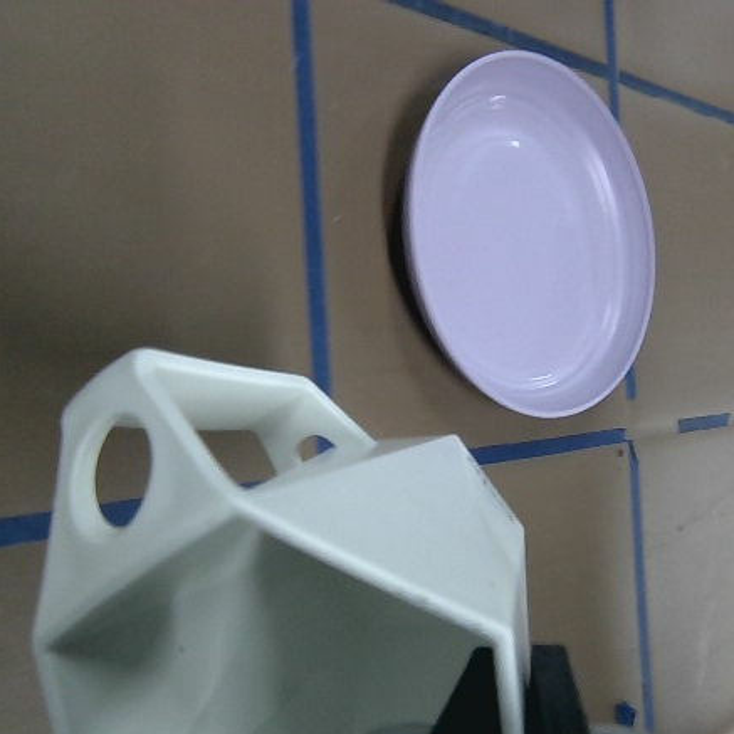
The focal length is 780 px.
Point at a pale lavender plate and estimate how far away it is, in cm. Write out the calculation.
Position in the image: (528, 227)
Endpoints: (492, 54), (564, 414)
Size in the image = sqrt((564 - 492)^2 + (414 - 54)^2) = 367 px
Physical size: about 19.7 cm
Depth = focal length * physical size / size in the image = 780 * 19.7 / 367 = 41.9 cm
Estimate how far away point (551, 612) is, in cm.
46.0
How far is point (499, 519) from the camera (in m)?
0.196
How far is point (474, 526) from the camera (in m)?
0.176
